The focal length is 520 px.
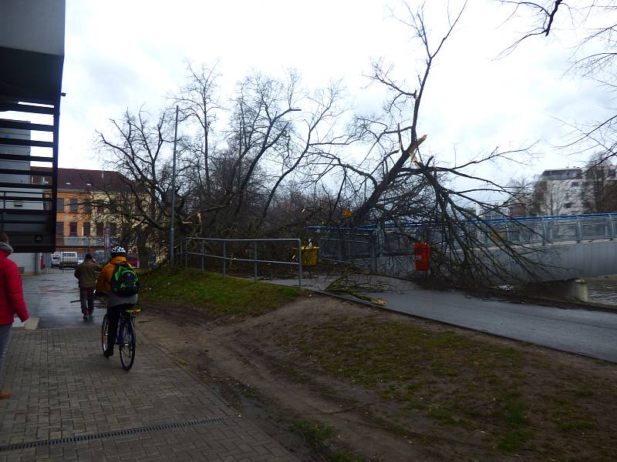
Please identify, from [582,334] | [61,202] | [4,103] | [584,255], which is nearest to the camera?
[582,334]

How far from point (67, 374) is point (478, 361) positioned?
5.12 meters

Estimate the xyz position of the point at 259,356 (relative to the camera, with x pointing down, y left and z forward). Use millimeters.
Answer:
(1903, 744, 7906)

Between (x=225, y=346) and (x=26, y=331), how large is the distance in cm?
430

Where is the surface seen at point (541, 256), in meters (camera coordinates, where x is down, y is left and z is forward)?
(0.70, -6.36, 14.19)

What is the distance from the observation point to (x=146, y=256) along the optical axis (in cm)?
2733

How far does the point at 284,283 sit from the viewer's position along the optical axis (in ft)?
42.9

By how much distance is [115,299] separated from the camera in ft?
23.8

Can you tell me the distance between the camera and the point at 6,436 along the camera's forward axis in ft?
14.6

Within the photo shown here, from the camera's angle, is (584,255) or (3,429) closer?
(3,429)

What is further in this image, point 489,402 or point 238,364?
point 238,364

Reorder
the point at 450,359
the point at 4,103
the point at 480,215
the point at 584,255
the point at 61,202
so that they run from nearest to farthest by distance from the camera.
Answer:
the point at 450,359 < the point at 4,103 < the point at 480,215 < the point at 584,255 < the point at 61,202

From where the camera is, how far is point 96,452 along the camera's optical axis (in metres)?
4.17

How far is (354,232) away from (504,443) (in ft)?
41.6

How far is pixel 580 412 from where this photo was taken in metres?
4.39

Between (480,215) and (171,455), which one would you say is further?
(480,215)

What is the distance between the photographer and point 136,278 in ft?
24.3

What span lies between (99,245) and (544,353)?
65.1 meters

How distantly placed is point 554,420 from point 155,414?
3.66m

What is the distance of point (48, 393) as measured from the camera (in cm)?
583

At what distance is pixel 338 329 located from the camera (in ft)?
26.7

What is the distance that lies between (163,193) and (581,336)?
20.0m

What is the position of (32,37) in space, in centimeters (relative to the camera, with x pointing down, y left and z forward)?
(-310, 441, 832)
